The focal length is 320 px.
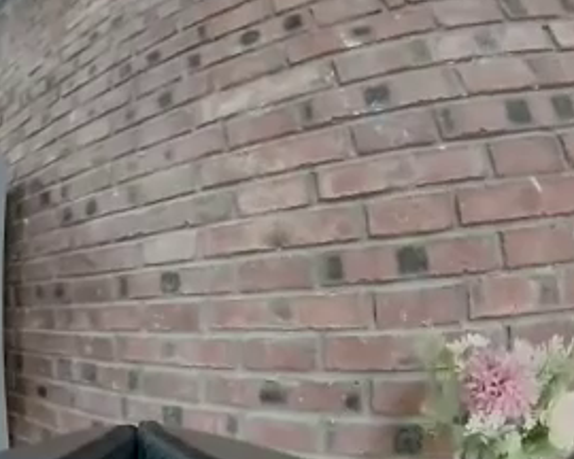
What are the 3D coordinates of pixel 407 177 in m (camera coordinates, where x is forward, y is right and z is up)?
(0.495, 0.173, 0.074)

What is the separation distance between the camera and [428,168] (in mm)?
492

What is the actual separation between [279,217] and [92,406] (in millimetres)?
529

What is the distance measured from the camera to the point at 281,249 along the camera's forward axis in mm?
511

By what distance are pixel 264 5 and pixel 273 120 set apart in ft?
0.849

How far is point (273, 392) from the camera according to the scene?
18.44 inches

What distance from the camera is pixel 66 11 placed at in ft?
2.475

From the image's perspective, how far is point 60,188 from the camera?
627 millimetres

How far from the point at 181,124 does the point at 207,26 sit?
227mm

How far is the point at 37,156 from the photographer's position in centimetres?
66.7

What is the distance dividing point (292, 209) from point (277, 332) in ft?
0.613

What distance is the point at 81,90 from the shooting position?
66.7 centimetres

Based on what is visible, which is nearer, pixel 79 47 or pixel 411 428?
pixel 411 428

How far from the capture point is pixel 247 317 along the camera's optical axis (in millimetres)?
496

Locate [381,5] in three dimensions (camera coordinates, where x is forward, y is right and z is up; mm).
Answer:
(549, 192, 379)

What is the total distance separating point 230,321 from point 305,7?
1.888ft

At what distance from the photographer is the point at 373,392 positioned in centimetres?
44.8

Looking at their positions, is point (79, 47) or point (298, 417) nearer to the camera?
point (298, 417)

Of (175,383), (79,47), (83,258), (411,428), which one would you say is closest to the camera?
(411,428)

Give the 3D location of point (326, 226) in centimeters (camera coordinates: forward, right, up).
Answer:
(50.1, 5.7, 0.5)

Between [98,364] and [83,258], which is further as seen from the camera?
[83,258]

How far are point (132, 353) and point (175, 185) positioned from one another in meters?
0.328

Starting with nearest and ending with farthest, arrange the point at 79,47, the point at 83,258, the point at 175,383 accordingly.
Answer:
the point at 175,383, the point at 83,258, the point at 79,47
